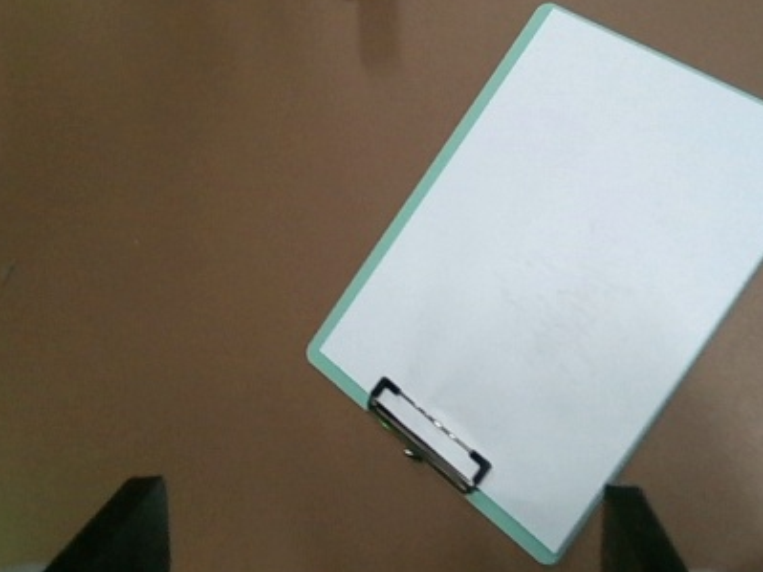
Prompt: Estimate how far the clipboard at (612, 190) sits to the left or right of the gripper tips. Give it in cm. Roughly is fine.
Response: right by 13

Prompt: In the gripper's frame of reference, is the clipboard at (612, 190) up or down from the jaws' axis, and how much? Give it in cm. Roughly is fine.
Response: up by 5

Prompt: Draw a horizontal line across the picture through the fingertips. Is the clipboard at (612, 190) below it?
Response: no

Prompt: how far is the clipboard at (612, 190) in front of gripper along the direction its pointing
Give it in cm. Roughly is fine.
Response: 32

